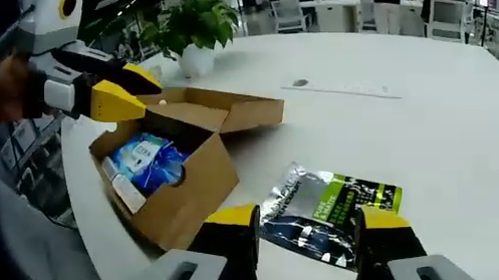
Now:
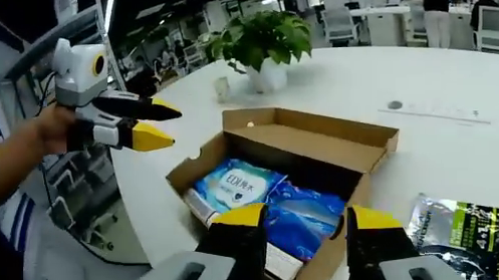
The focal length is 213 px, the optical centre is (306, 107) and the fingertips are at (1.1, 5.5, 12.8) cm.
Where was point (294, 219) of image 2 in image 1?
[162, 174]
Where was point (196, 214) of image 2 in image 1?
[106, 177]
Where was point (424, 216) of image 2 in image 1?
[292, 185]
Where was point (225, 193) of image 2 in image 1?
[132, 160]
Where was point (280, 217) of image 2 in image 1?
[153, 173]
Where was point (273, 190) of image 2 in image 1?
[158, 153]
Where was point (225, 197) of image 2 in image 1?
[131, 163]
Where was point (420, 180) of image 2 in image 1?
[301, 150]
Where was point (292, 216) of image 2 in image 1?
[161, 172]
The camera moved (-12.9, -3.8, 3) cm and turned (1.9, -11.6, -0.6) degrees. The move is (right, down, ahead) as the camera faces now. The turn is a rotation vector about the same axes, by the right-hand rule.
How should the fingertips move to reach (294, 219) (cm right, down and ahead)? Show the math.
Same point in image 1: (162, 174)
Lens distortion: too large to triangulate
Estimated depth: about 22.4 cm
Right of the camera: about -1.3 cm
Down from the camera: about 13.1 cm
From the fingertips = (right, down, depth) - fingertips = (-1.3, 13.1, 22.4) - (1.1, 5.5, 12.8) = (-2.4, 7.6, 9.6) cm
Is that point where the fingertips would close? no
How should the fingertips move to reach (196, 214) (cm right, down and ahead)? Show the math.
Same point in image 1: (106, 177)
Lens distortion: too large to triangulate
Estimated depth: about 26.6 cm
Right of the camera: about -16.9 cm
Down from the camera: about 16.5 cm
From the fingertips = (right, down, depth) - fingertips = (-16.9, 16.5, 26.6) - (1.1, 5.5, 12.8) = (-18.0, 11.0, 13.8) cm
Is that point where the fingertips would close? no
